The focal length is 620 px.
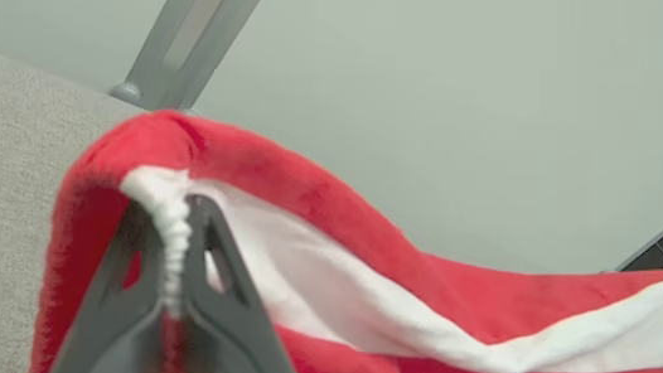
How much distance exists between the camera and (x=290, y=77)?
81.2 cm

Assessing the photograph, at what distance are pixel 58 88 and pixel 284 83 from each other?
435 mm

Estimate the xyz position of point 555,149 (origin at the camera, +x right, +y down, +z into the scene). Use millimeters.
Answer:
(331, -57, 1070)

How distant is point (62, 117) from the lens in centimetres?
36.6

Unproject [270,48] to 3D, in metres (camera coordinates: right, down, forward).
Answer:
(-0.075, -0.172, 0.776)

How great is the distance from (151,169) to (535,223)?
1.16 m

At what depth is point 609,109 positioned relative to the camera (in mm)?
1051

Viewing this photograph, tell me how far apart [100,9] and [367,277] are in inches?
24.54

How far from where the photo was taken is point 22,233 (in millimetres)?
268

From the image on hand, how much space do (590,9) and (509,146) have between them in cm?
22.0

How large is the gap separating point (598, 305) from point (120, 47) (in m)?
0.61

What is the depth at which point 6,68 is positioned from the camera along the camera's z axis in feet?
1.25

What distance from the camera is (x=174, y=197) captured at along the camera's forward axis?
0.09 meters

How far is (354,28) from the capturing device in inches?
31.35

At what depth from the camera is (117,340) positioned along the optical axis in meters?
0.07

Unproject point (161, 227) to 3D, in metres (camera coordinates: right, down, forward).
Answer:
(-0.024, 0.006, 0.088)

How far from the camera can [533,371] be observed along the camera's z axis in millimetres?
221
